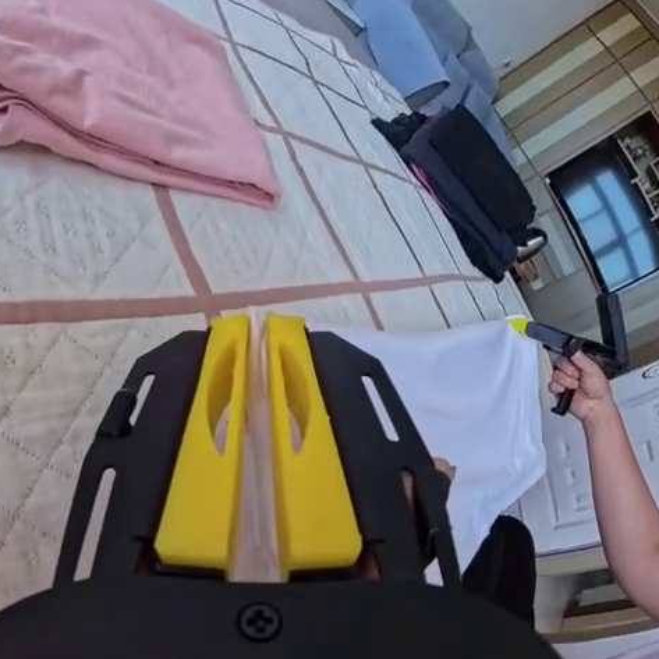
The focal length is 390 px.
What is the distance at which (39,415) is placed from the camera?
125 mm

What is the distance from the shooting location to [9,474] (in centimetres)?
10.7

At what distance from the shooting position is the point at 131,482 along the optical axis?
6.6cm

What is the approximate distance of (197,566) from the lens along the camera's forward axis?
0.190ft

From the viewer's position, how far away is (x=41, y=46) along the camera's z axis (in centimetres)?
15.0

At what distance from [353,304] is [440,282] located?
0.803 feet

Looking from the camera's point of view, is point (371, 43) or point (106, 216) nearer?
point (106, 216)

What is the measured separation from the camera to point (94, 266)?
0.553ft

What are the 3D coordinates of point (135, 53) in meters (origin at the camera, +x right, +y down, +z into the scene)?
(-0.136, -0.212, 0.226)

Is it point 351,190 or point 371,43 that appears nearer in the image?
point 351,190

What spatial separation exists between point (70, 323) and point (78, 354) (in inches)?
0.60

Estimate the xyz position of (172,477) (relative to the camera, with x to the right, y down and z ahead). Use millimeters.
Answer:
(-30, 30, 70)

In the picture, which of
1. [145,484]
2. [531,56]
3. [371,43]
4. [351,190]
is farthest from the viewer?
[531,56]

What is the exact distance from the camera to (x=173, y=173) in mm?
225

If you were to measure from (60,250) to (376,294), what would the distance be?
276mm

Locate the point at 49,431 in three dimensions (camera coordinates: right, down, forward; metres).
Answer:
(-0.110, 0.042, 0.126)

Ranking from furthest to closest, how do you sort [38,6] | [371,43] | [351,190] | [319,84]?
[371,43] → [319,84] → [351,190] → [38,6]

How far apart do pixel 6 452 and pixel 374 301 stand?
1.011 feet

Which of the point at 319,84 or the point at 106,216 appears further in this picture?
the point at 319,84

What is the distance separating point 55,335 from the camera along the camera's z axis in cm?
14.2

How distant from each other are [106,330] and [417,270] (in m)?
0.388

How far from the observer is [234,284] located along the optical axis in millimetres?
238

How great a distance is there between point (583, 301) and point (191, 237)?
3.575m
